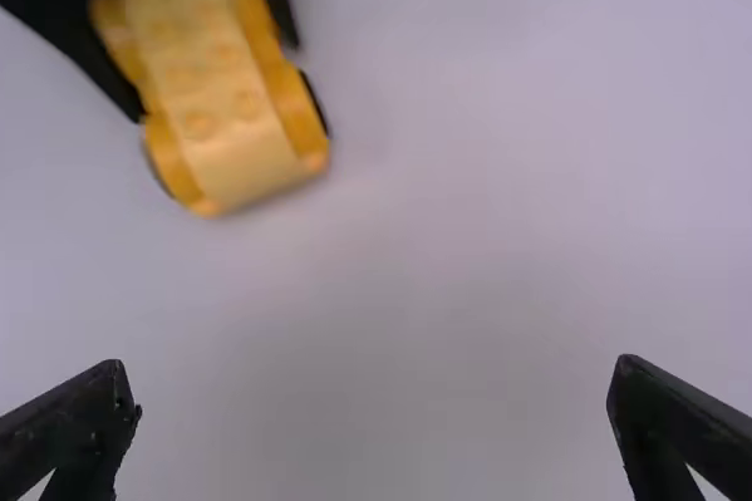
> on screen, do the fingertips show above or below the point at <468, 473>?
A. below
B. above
B. above
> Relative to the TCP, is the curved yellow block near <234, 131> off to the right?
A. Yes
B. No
B. No
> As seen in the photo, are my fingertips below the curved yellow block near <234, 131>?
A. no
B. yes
B. yes
